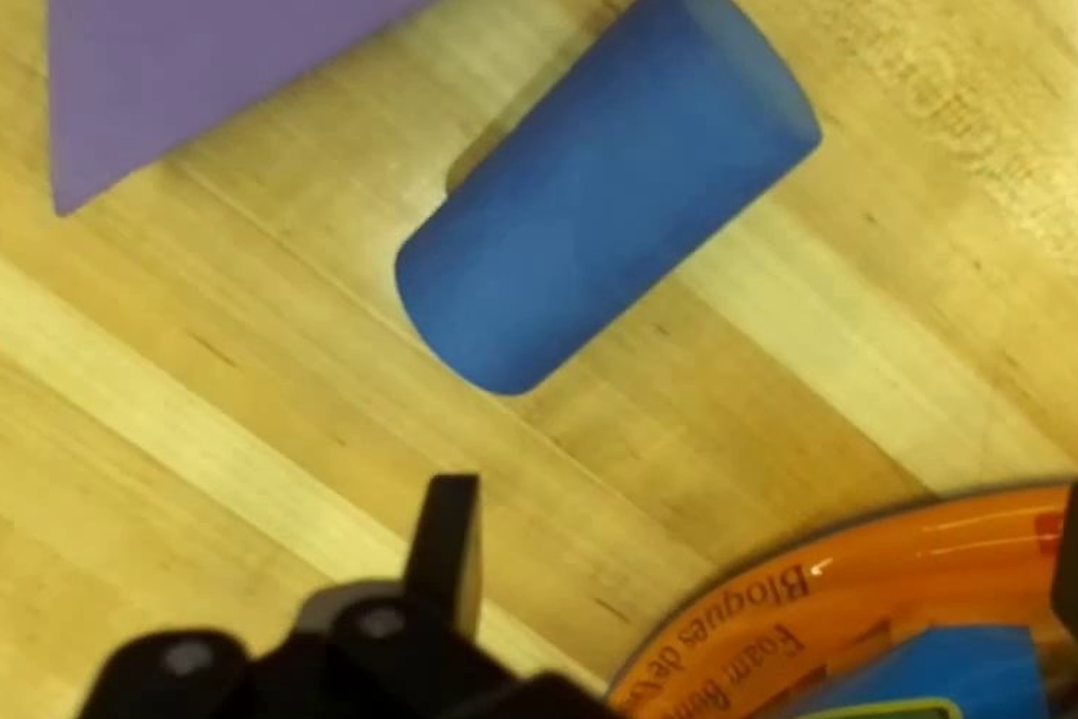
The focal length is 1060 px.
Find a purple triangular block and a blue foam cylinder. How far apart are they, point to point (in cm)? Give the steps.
Purple triangular block: pixel (234, 13), depth ≈ 16.9 cm
Blue foam cylinder: pixel (610, 186), depth ≈ 17.6 cm
Difference across the image ≈ 6.6 cm
Depth difference = 17.6 - 16.9 = 0.7 cm
Distance = sqrt(difference across the image^2 + depth difference^2) = sqrt(6.6^2 + 0.7^2) = 6.6 cm
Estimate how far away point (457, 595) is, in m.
0.124
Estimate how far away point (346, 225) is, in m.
0.228
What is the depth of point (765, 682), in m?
0.248
